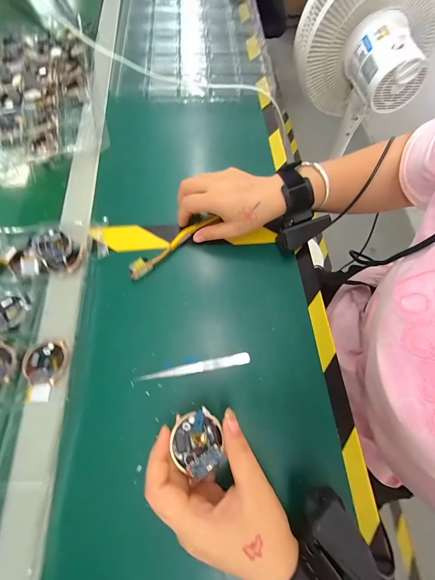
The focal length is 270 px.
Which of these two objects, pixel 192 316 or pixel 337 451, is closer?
pixel 337 451

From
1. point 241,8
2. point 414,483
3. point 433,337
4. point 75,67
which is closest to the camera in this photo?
point 433,337

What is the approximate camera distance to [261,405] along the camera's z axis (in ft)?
1.055

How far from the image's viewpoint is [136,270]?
1.098 feet

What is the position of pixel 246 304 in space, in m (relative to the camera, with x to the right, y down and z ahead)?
(0.041, 0.021, 0.374)

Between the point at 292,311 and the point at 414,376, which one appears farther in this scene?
the point at 292,311

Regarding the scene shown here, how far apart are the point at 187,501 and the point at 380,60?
2.382 ft

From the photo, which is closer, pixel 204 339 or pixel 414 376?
pixel 414 376

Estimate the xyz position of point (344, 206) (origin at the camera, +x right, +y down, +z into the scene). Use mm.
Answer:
(172, -112, 359)

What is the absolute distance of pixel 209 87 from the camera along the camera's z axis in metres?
0.480

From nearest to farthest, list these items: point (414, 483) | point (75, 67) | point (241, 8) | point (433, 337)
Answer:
point (433, 337) < point (414, 483) < point (75, 67) < point (241, 8)

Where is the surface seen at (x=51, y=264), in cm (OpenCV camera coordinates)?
(-20.8, -3.2, 33.4)

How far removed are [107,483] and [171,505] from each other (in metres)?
0.117

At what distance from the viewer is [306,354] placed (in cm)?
35.2

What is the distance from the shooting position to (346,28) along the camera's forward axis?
529 millimetres

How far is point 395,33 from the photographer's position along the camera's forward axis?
486 millimetres

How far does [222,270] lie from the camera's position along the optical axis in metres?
0.372

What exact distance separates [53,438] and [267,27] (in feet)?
5.937

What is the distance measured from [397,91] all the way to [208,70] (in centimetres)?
36.7

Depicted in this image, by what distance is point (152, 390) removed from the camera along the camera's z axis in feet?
0.949

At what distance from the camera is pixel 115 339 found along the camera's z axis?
32.6 cm

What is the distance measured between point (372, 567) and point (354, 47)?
800mm

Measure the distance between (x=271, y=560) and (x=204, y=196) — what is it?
0.334m
